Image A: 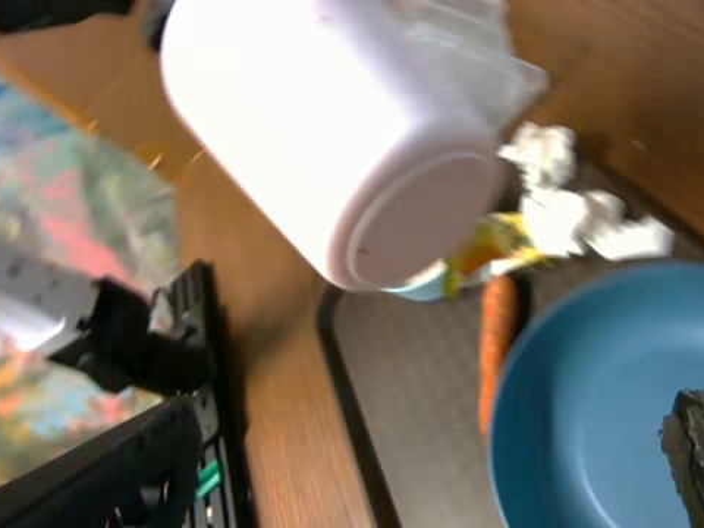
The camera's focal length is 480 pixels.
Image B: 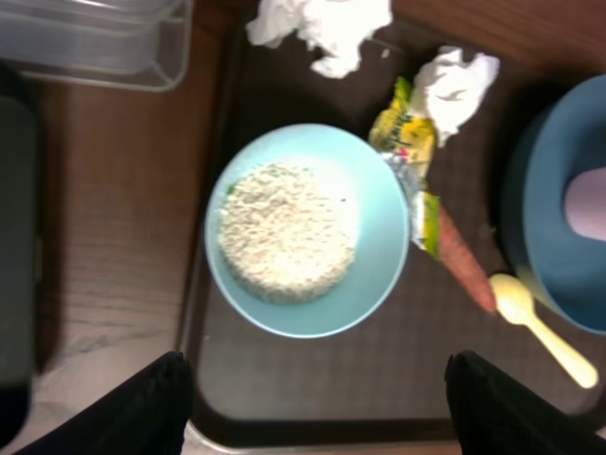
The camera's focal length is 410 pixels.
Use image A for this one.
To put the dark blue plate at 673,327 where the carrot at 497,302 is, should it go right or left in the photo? left
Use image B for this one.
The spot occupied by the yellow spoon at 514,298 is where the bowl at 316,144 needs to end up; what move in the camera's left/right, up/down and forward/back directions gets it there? 0.158 metres to the right; 0.105 metres down; 0.085 metres forward
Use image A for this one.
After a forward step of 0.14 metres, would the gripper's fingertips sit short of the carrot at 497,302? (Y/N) Y
